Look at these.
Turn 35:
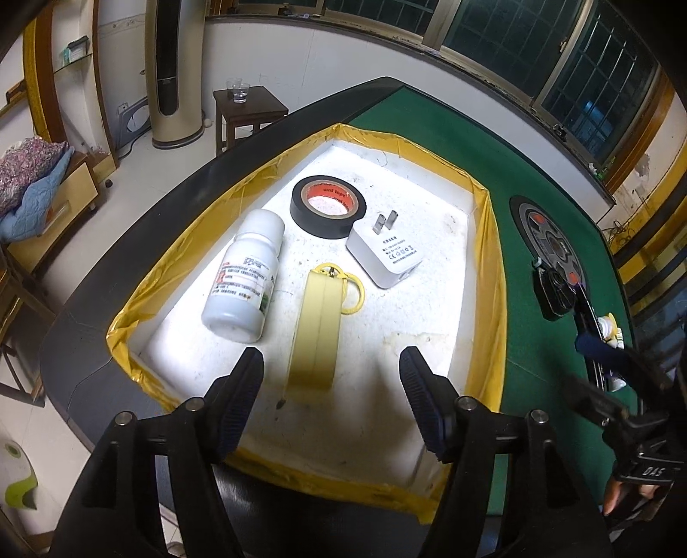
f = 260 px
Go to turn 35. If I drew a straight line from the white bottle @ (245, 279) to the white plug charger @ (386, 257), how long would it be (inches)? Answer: Around 3.6 inches, point to point.
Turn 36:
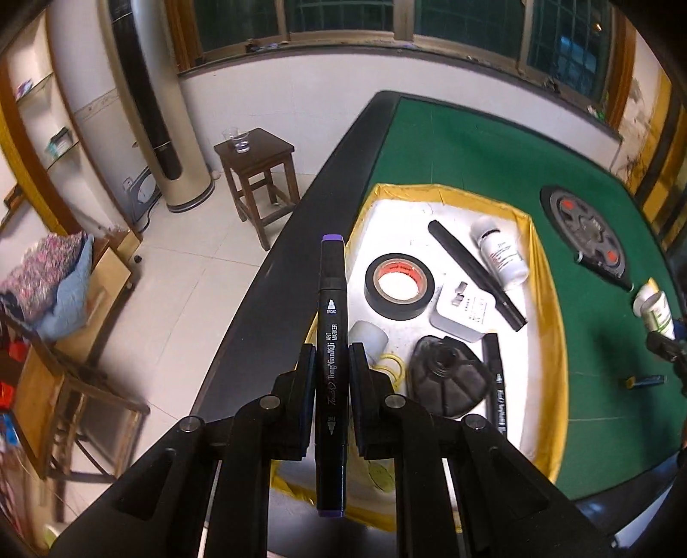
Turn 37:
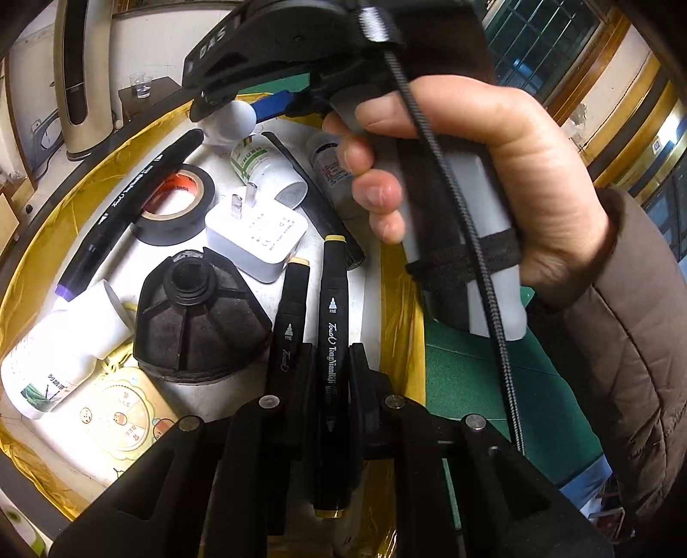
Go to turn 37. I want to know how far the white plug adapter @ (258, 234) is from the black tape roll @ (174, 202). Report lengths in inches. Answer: 2.9 inches or so.
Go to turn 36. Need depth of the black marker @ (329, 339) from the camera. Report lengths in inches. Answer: I'd say 4.5 inches.
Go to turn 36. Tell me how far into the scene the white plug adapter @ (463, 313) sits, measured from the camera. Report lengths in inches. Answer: It's 7.3 inches away.
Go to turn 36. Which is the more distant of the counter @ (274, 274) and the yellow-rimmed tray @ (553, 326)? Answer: Probably the counter.
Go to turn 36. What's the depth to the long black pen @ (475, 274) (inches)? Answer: About 8.8 inches.
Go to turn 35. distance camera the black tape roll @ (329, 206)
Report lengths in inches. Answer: Depth: 8.5 inches.
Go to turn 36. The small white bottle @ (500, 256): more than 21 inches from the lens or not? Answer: no
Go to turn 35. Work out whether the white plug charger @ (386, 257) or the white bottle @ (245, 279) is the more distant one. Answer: The white plug charger sits farther back.
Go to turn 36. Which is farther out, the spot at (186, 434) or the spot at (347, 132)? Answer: The spot at (347, 132) is more distant.
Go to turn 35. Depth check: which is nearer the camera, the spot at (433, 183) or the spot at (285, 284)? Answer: The spot at (285, 284).
